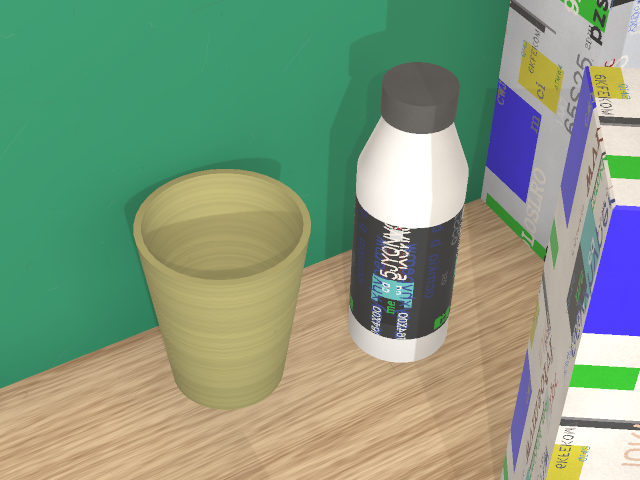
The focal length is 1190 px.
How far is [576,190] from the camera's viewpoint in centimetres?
35.1

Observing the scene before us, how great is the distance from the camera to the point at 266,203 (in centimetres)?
49.6

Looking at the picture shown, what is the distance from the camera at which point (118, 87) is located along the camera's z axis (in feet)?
1.481

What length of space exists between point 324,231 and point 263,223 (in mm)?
69

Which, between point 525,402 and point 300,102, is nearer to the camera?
point 525,402

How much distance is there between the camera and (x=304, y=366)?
1.730ft

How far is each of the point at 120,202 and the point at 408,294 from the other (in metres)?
0.126

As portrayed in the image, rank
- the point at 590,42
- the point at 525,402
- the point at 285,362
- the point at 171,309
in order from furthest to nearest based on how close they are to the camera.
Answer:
the point at 285,362, the point at 590,42, the point at 171,309, the point at 525,402

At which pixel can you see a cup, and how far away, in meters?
(232, 316), 0.459 meters

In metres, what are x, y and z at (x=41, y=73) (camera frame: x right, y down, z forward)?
(-0.101, -0.060, 0.430)

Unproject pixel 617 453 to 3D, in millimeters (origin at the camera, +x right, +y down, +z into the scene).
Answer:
(91, 66, 365)

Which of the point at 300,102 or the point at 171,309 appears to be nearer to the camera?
the point at 171,309

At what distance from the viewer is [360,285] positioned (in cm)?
51.3

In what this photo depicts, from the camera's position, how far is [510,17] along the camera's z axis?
1.777ft

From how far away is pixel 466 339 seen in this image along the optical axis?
54.2cm

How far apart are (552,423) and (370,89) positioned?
0.674 ft

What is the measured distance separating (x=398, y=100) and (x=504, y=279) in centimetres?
15.4

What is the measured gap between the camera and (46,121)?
44.3 centimetres
